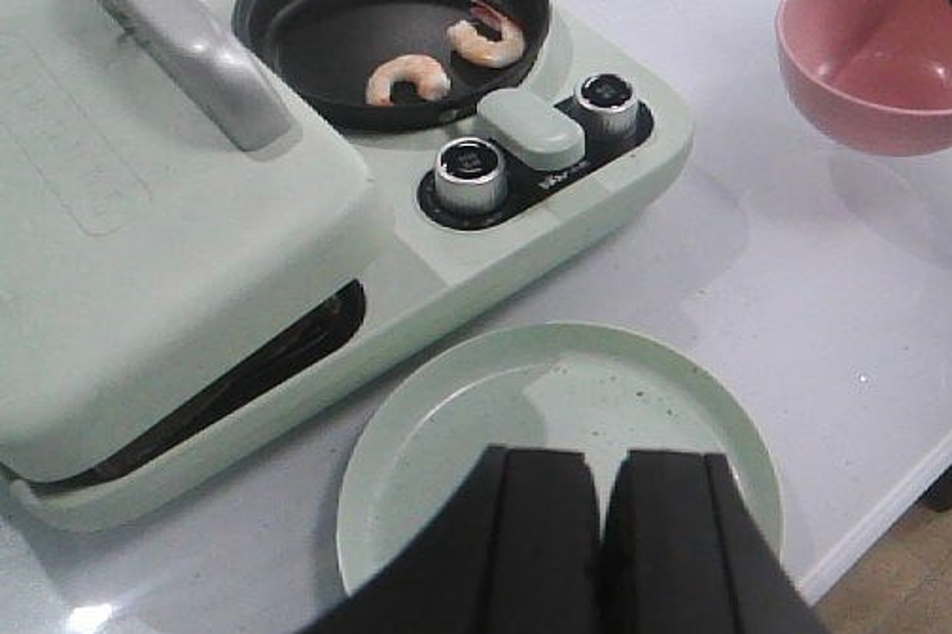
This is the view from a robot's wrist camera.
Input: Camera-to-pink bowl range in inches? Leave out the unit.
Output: 22.3
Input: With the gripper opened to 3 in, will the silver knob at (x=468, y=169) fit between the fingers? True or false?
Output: true
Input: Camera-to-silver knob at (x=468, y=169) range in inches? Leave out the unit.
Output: 16.8
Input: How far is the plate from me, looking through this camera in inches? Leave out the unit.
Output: 17.3
